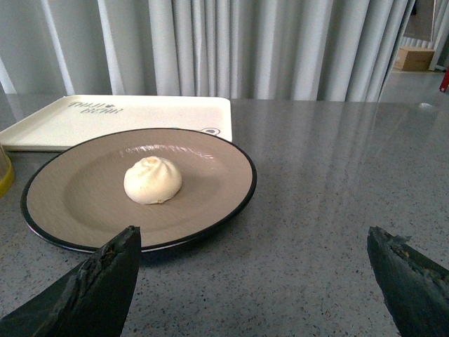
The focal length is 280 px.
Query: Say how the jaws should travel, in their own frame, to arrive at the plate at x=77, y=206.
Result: 0.149 m to the left; 0.092 m down; 0.137 m forward
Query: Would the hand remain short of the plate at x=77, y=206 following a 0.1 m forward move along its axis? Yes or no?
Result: Yes
